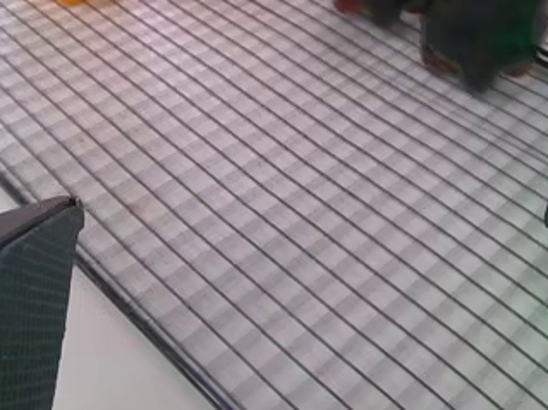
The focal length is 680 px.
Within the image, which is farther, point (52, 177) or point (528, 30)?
point (528, 30)

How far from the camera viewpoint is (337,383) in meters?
0.231

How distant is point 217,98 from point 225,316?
124mm

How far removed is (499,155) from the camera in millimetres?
318

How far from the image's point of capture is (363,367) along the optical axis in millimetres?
235

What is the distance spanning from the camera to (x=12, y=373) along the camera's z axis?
73 millimetres

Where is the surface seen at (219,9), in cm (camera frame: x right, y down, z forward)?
(-3.1, -11.2, 38.2)

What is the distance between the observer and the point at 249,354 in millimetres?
235

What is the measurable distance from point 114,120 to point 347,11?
153 millimetres

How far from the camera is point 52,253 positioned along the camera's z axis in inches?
3.43

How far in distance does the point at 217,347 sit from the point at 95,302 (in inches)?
1.85

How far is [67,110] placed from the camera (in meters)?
0.313

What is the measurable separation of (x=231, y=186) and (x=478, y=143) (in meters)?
0.121

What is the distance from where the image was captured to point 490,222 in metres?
0.288

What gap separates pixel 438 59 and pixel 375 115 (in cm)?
4.3

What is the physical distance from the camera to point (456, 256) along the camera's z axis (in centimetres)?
27.3

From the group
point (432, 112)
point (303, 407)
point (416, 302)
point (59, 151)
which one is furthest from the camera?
point (432, 112)

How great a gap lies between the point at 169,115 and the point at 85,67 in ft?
0.187

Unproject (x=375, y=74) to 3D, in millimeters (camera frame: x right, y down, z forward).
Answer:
(52, -68, 350)

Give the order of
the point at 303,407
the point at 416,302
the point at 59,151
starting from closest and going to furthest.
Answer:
1. the point at 303,407
2. the point at 416,302
3. the point at 59,151

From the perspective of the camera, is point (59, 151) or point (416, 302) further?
point (59, 151)

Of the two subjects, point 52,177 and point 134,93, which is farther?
point 134,93

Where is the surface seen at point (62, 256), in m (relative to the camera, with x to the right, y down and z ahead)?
(-0.028, 0.007, 0.091)
